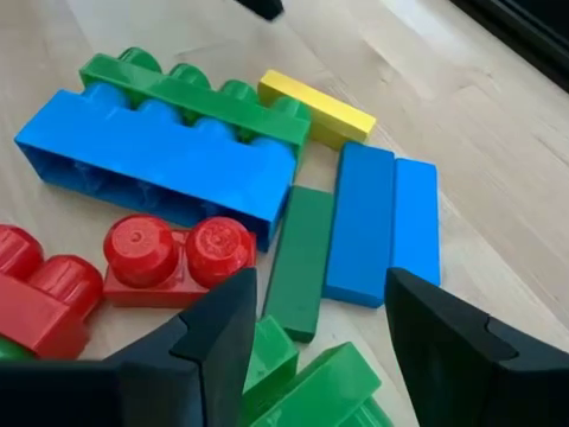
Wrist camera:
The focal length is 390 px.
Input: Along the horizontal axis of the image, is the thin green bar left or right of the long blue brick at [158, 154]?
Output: Right
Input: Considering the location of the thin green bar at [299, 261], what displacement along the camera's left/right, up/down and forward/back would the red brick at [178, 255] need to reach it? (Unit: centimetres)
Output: 5.2 centimetres right / 0.4 centimetres down / 1.4 centimetres forward
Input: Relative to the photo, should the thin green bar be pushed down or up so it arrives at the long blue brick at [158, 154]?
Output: Up
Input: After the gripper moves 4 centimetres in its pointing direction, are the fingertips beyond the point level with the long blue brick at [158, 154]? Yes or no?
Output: No
